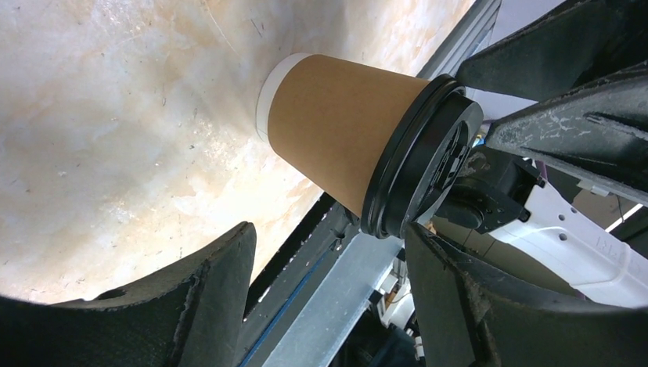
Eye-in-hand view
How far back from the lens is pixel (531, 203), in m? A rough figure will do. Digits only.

0.33

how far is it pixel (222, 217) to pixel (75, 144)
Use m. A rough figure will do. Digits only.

0.10

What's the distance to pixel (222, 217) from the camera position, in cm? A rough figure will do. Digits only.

21

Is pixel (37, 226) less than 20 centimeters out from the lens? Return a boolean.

true

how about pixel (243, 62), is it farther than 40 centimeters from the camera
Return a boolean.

false

